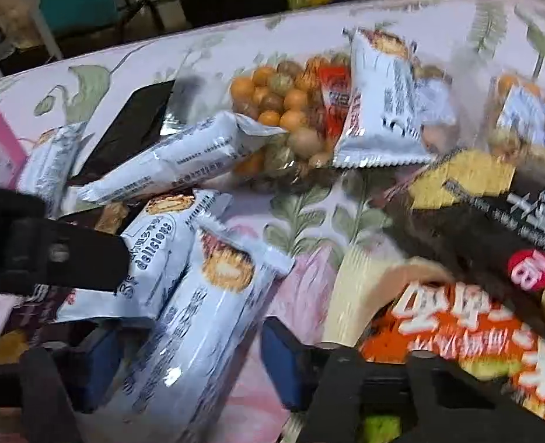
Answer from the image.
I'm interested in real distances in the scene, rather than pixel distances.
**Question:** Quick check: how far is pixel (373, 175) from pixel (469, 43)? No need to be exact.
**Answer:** 0.18m.

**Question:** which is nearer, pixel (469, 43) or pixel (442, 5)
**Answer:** Pixel (469, 43).

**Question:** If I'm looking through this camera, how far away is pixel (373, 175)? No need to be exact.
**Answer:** 0.23m.

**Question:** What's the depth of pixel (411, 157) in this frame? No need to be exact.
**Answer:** 0.19m.

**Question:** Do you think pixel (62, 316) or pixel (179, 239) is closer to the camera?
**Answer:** Pixel (62, 316).

